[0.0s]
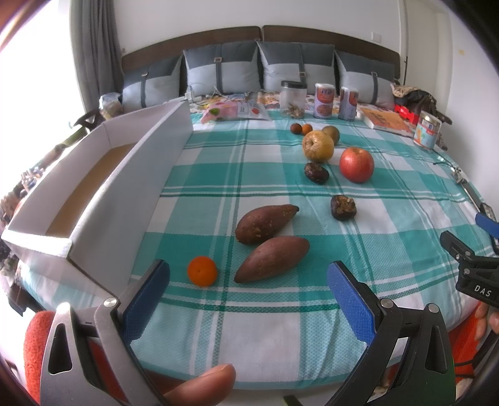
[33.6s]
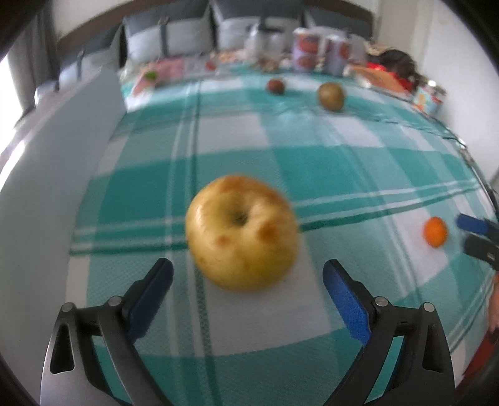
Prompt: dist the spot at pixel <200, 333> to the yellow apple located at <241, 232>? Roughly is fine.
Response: about 7 cm

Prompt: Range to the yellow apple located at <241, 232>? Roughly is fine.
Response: about 9 cm

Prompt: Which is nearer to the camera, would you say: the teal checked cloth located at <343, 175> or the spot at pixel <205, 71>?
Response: the teal checked cloth located at <343, 175>

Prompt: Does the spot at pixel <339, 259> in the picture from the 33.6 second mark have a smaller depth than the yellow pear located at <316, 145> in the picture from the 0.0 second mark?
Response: yes

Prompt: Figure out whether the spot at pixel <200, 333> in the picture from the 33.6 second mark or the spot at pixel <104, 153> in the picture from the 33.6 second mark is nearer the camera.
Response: the spot at pixel <200, 333> in the picture from the 33.6 second mark

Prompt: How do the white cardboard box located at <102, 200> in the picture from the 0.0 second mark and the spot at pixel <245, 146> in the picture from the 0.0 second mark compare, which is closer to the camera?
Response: the white cardboard box located at <102, 200> in the picture from the 0.0 second mark

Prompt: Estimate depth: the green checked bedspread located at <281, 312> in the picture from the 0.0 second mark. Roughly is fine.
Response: about 17 cm

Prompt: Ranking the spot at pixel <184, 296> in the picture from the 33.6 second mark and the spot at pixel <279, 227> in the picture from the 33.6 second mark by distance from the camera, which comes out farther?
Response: the spot at pixel <184, 296> in the picture from the 33.6 second mark

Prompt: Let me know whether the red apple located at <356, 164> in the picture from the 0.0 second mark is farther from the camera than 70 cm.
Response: no

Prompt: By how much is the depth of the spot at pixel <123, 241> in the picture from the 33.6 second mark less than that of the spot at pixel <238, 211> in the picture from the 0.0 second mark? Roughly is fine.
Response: 14 cm

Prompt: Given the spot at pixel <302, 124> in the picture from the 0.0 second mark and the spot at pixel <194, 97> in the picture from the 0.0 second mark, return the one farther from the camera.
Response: the spot at pixel <194, 97> in the picture from the 0.0 second mark

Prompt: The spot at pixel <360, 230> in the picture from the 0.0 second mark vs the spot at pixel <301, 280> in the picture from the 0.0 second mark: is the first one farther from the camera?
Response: yes

